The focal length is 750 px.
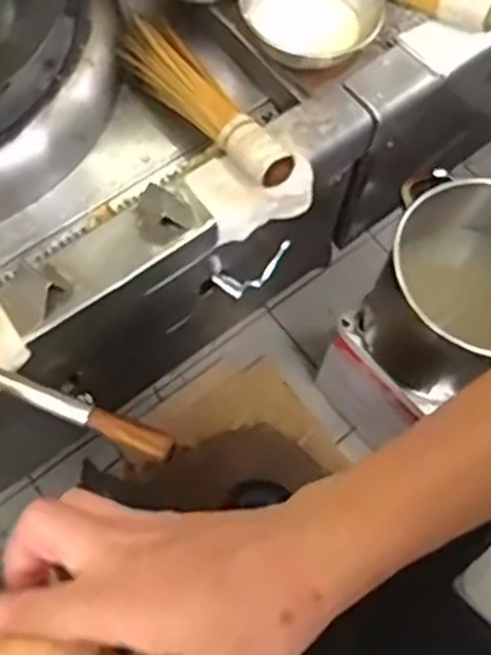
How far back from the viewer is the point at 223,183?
33.96 inches

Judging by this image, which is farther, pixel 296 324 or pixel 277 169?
pixel 296 324

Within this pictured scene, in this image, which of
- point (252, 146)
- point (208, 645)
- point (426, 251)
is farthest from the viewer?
point (426, 251)

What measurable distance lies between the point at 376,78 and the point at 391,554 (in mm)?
695

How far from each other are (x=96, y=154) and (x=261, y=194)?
0.417 metres

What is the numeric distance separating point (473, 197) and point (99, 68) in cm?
55.7

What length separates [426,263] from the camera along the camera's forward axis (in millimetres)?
1161

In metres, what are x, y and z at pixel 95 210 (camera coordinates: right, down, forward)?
(-0.183, -0.142, 0.895)

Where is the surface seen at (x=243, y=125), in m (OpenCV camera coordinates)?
(-0.002, -0.230, 0.838)

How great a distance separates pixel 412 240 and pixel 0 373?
665 millimetres

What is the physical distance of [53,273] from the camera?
0.814m

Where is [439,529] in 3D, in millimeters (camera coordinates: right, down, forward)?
(88, 91, 372)

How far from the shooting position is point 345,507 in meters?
0.377

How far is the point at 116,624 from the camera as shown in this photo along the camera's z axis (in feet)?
1.100

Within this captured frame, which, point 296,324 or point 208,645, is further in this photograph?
point 296,324

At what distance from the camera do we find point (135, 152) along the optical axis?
1.129 m

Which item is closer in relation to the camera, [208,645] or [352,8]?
[208,645]

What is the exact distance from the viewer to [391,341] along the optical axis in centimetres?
120.8

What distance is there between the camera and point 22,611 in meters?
0.343

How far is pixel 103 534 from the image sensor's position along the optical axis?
1.179 feet

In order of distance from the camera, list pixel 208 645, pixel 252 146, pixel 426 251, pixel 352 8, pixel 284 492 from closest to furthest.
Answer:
pixel 208 645 < pixel 252 146 < pixel 352 8 < pixel 426 251 < pixel 284 492

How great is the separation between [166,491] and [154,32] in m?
0.857

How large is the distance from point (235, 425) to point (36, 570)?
1196 mm
